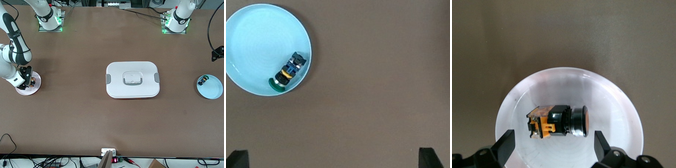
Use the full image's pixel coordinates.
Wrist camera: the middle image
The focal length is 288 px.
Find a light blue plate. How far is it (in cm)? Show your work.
Pixel: (248, 42)
Edge pixels: (264, 3), (264, 95)
Apparent size = 95 - 3 = 92 px
True size ≈ 18.4 cm
Distance = focal length * true size / apparent size = 288 * 18.4 / 92 = 57.6 cm
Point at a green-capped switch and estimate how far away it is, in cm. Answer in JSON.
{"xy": [287, 74], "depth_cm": 54.6}
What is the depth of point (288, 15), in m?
0.56
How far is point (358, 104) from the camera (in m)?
0.59
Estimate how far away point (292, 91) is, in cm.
59.4
